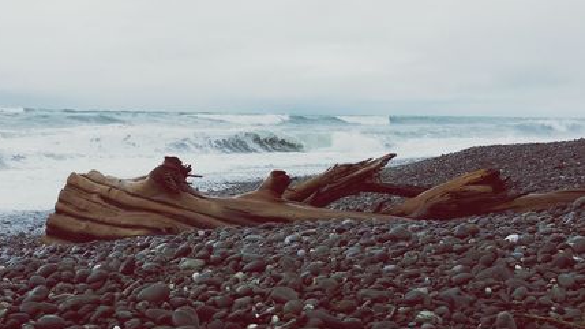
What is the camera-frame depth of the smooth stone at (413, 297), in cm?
309.4
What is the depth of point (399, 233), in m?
4.209
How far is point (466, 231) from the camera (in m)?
4.242
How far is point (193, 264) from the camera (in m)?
3.696
